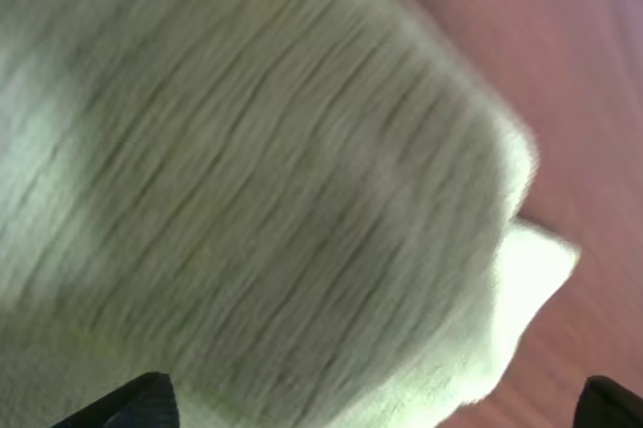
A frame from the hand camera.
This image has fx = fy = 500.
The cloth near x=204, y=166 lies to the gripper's left.
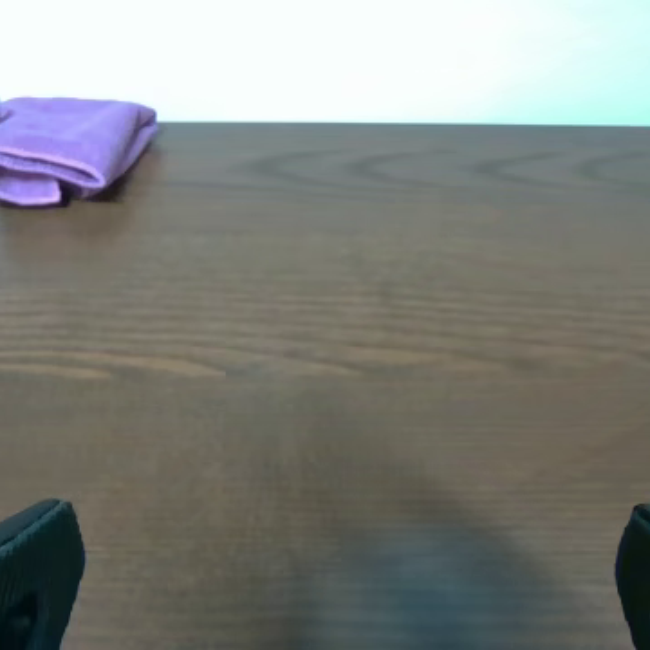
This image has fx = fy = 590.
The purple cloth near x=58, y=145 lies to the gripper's left.
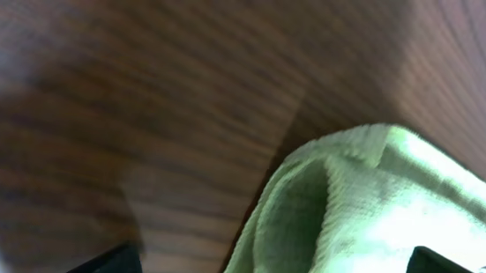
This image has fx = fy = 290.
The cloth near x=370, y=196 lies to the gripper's right.
